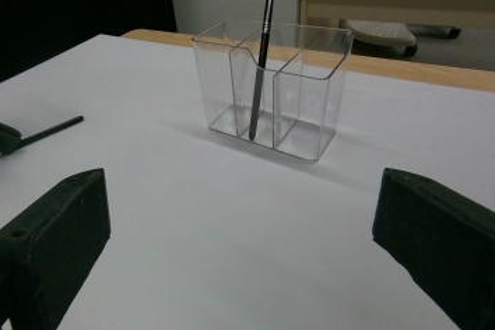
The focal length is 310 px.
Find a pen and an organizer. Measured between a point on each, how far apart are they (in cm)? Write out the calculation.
Pen: pixel (264, 45), depth ≈ 28.2 cm
Organizer: pixel (304, 99), depth ≈ 24.4 cm
Offset across the image ≈ 6.4 cm
Depth offset = 28.2 - 24.4 = 3.8 cm
Straight-line distance = sqrt(offset across the image^2 + depth offset^2) = sqrt(6.4^2 + 3.8^2) = 7.4 cm
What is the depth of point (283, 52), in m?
0.29
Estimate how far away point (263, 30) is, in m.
0.28
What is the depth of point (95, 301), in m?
0.21
